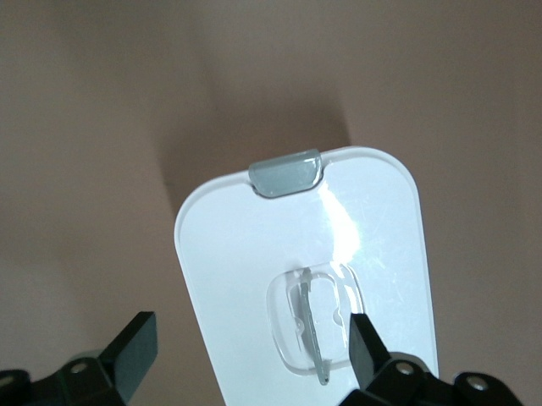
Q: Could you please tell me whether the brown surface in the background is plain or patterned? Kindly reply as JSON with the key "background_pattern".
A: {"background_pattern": "plain"}
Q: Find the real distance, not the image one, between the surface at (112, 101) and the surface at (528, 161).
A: about 0.576 m
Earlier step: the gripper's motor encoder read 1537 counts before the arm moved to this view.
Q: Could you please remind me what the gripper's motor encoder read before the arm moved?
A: 1537 counts
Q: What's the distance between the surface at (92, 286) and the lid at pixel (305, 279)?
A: about 0.338 m
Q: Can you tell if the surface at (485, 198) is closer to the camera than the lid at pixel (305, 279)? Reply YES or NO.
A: NO
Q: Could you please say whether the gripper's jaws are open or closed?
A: The gripper's jaws are open.
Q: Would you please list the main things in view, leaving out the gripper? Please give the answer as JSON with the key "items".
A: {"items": ["white lid with rounded corners", "grey latch", "thin grey handle bar", "brown surface"]}
